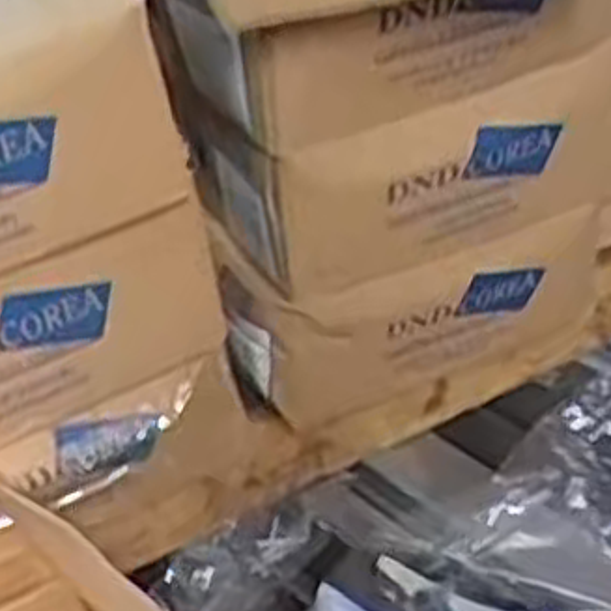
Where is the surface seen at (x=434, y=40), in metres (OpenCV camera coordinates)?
(0.086, -0.179, 0.905)

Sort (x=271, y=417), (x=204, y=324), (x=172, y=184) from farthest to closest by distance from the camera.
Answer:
(x=271, y=417)
(x=204, y=324)
(x=172, y=184)

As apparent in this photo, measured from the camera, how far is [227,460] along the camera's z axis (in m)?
1.057

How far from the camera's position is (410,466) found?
115.1cm

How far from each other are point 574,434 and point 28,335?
1.349 feet

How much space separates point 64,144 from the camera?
76.8 centimetres

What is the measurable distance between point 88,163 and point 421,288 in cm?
37.6

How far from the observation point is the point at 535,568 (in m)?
0.977

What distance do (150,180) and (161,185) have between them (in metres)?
0.011

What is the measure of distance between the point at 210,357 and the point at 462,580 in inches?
9.69

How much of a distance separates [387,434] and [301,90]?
0.383 meters

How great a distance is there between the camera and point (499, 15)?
898mm

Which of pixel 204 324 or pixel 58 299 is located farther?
pixel 204 324

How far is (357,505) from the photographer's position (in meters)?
1.080

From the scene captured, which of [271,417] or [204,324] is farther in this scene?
[271,417]

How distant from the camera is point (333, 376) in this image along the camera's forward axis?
105.4 centimetres

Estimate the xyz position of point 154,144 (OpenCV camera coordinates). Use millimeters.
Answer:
(-93, -98, 790)

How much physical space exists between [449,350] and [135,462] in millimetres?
292

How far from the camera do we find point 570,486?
986 millimetres

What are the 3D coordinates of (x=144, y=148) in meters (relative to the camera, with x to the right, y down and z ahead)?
(-0.098, -0.095, 0.787)

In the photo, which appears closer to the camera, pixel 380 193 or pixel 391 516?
pixel 380 193

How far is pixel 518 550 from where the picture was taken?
976 millimetres

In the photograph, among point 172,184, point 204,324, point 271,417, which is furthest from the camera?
point 271,417
